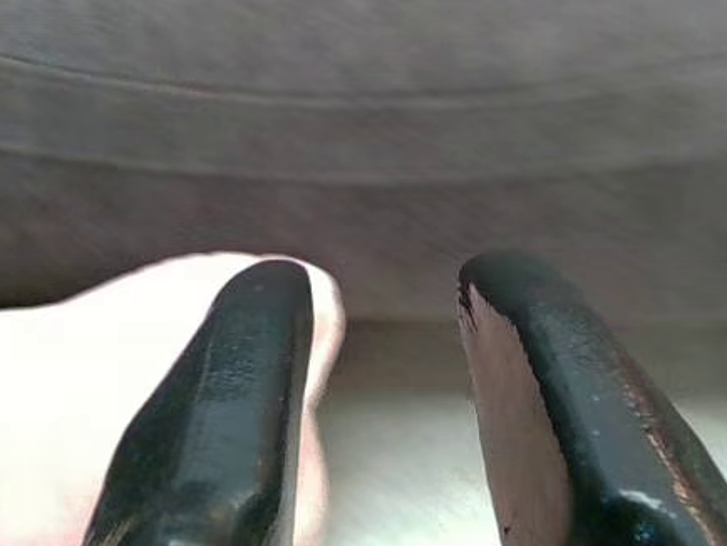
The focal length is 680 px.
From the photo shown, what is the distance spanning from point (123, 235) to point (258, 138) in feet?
0.28

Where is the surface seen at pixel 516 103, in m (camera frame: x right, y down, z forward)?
(0.070, -0.078, 0.308)

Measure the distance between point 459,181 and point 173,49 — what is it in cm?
14.6

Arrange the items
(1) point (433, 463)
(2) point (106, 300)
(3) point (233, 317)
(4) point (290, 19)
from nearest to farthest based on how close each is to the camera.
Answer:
(3) point (233, 317) < (4) point (290, 19) < (2) point (106, 300) < (1) point (433, 463)

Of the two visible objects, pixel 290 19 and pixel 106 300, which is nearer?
pixel 290 19

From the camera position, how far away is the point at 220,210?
32.3 cm

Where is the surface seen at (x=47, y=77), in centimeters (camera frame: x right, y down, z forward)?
(-13.7, -8.5, 28.1)

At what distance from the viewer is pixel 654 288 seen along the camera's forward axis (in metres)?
0.39

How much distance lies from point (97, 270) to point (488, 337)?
0.978 feet

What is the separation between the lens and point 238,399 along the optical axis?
6.3 centimetres

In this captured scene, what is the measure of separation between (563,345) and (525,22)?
0.874 feet

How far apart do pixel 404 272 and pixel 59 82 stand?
0.19 m

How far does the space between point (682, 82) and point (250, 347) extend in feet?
1.01

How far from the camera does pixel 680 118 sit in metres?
0.32

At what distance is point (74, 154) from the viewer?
298mm

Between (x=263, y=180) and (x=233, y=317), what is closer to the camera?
(x=233, y=317)

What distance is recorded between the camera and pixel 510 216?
343 mm

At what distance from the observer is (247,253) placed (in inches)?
13.45

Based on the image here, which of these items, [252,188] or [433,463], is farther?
[433,463]

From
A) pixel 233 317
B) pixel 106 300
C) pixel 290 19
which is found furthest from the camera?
pixel 106 300

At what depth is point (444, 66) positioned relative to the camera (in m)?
0.30

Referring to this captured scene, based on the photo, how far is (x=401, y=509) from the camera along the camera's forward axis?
0.55m

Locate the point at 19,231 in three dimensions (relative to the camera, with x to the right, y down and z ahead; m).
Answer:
(-0.168, -0.020, 0.321)
